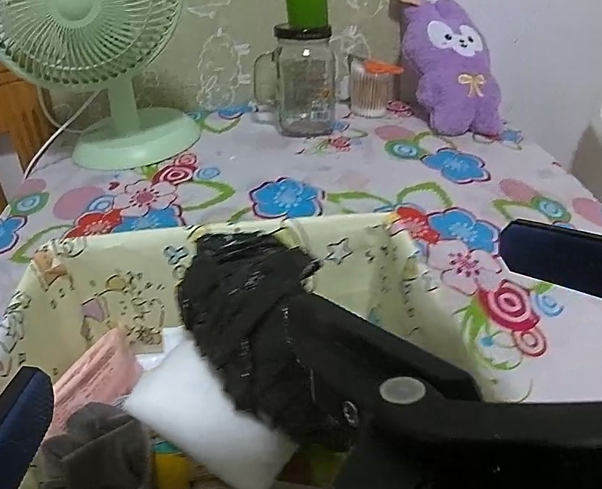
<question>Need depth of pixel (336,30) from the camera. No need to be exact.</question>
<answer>About 63 cm from the camera.</answer>
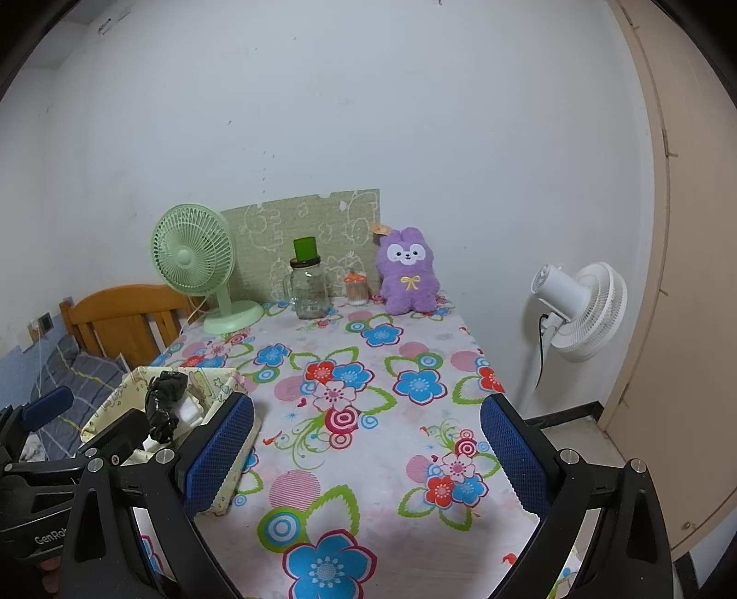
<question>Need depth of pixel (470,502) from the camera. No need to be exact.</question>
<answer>About 23 cm from the camera.</answer>
